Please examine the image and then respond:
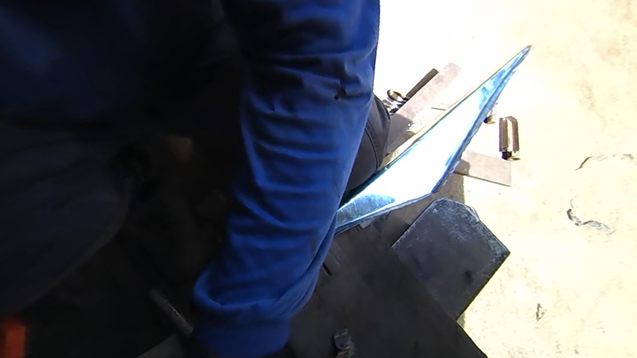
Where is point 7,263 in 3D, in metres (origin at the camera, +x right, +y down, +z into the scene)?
(-0.279, 0.076, 0.257)

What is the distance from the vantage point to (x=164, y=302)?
575 millimetres

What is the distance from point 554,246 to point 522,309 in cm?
16.5

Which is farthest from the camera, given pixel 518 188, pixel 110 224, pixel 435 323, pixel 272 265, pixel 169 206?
pixel 518 188

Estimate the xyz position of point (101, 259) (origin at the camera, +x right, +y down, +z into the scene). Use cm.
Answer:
(-47.1, 17.5, 62.4)

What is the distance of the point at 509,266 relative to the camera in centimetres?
62.9

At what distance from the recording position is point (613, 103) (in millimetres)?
776

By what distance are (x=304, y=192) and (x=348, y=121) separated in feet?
0.211

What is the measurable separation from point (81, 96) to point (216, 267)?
0.703ft

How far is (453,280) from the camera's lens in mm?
378

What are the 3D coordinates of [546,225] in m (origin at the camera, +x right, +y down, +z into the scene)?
(0.531, 0.109, 0.669)

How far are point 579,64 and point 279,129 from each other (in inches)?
39.40

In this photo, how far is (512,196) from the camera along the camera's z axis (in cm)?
67.8

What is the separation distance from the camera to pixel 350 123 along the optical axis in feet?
0.730

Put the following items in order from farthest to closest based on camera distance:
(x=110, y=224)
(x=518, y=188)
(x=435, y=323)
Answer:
(x=518, y=188) → (x=110, y=224) → (x=435, y=323)

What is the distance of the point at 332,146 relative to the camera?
21.3 centimetres

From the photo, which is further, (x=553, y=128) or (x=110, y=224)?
(x=553, y=128)

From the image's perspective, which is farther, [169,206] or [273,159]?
[169,206]

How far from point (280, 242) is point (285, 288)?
0.041 m

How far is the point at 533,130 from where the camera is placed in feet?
2.464

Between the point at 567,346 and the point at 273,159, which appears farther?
the point at 567,346

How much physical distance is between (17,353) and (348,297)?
51.0 cm

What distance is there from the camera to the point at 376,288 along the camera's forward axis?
0.327 metres
